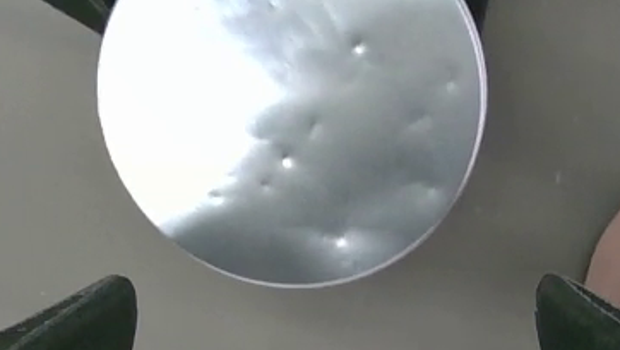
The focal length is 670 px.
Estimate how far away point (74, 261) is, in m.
0.23
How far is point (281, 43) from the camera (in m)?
0.14
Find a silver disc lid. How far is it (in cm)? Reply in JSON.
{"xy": [292, 95], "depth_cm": 13.9}
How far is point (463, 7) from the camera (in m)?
0.13
